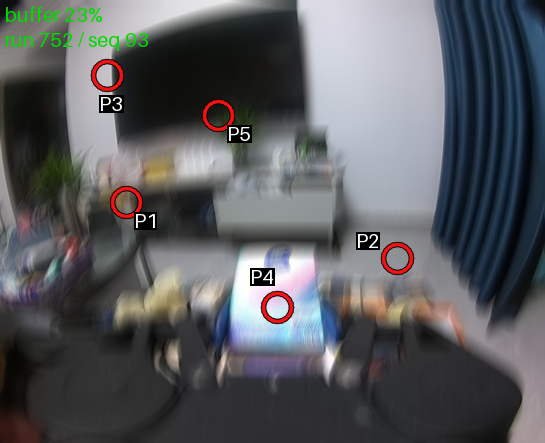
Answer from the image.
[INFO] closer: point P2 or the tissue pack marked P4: The tissue pack marked P4.
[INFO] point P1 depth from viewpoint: 1.44 m.
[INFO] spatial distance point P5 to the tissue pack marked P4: 1.62 m.
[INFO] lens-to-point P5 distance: 1.47 m.
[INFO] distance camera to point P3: 1.45 m.
